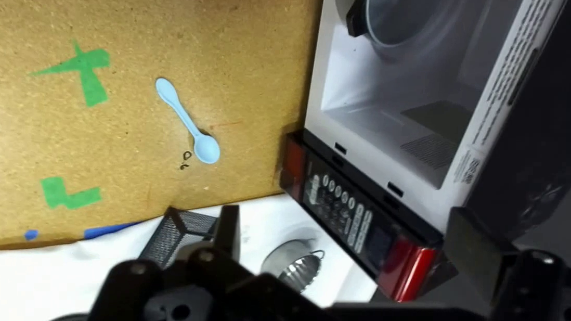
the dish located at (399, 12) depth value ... 46.3 centimetres.
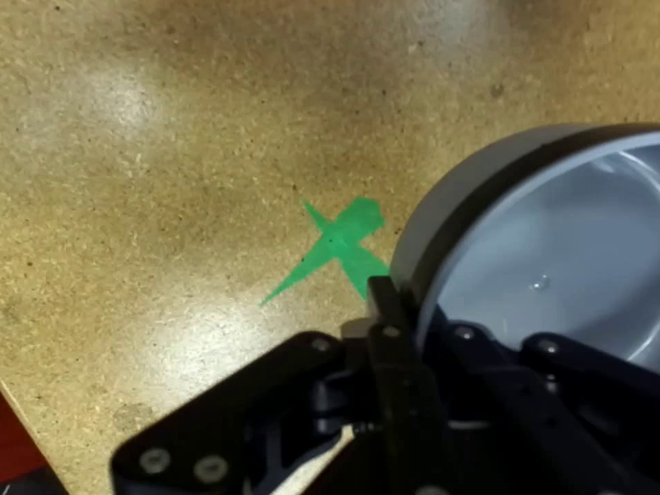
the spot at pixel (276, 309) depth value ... 25.3 centimetres.
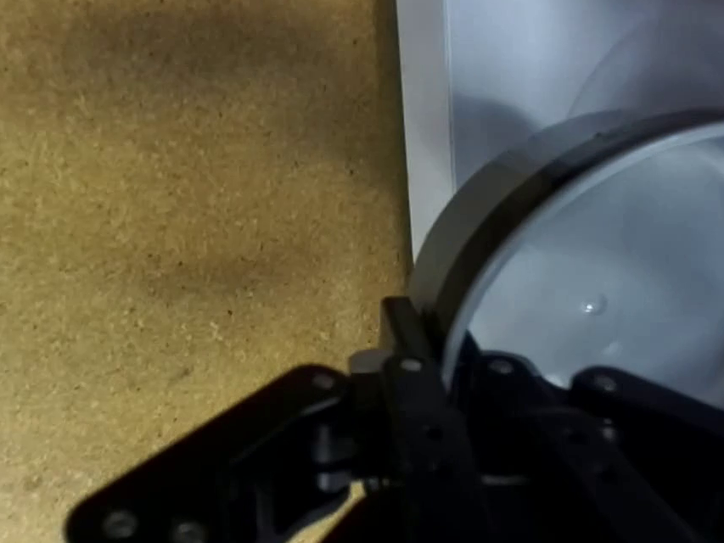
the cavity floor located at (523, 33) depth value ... 27.1 centimetres.
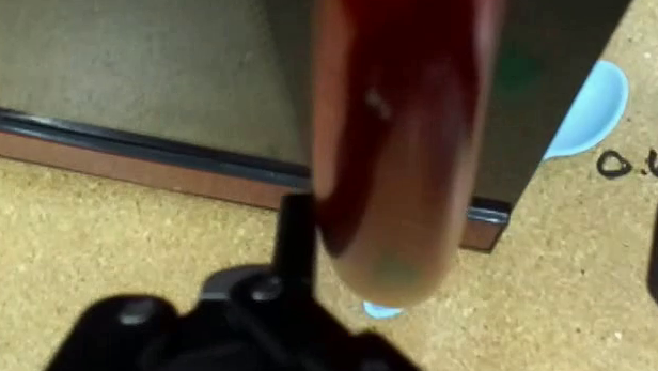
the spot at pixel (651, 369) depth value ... 29.1 centimetres.
